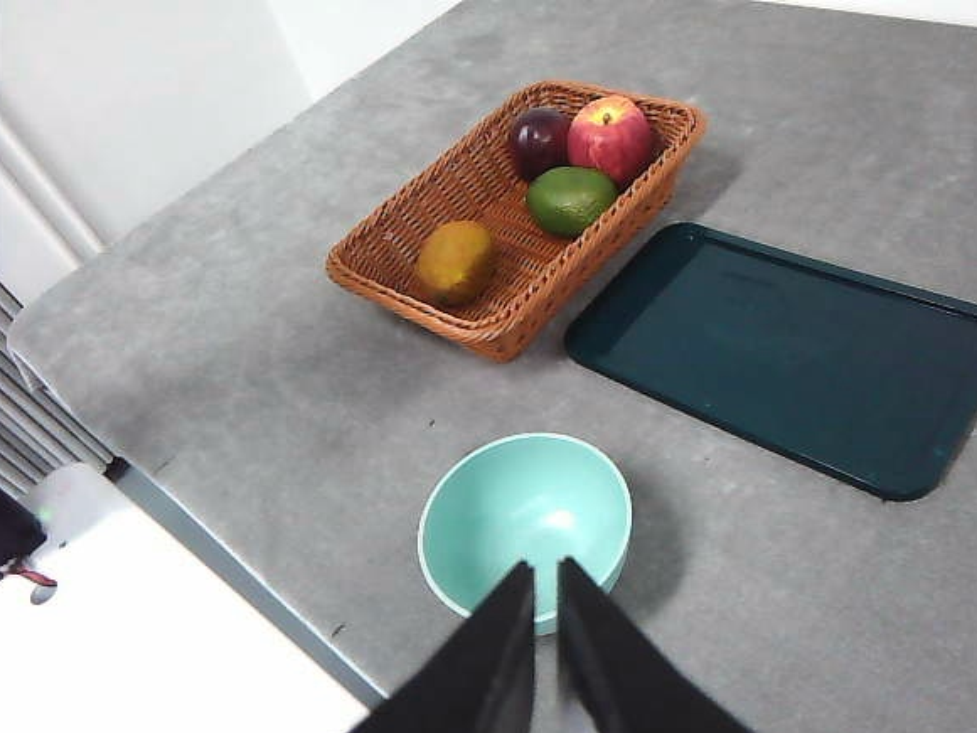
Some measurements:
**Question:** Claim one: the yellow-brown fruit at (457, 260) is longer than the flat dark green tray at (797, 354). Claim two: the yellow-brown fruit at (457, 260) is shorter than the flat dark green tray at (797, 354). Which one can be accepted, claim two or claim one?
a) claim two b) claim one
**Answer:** a) claim two

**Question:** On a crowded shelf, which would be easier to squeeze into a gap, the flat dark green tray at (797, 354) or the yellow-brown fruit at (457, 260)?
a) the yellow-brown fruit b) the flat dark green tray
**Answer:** a) the yellow-brown fruit

